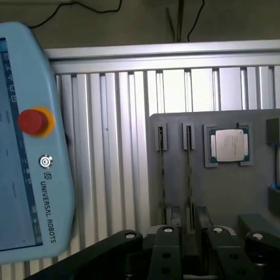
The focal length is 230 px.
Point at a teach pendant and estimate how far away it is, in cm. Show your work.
Position in the image: (25, 146)
Opposite edges: (29, 30), (29, 260)
Size in the image = 260 - 30 = 230 px
Real size ≈ 28.8 cm
Distance from the camera = focal length * real size / size in the image = 230 * 28.8 / 230 = 28.8 cm
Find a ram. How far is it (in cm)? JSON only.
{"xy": [189, 175], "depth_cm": 31.2}
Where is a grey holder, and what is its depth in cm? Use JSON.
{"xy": [228, 193], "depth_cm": 31.6}
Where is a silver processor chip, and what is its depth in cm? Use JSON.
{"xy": [228, 145], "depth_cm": 30.2}
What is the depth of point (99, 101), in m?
0.322
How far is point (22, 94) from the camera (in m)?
0.276
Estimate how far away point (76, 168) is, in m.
0.322
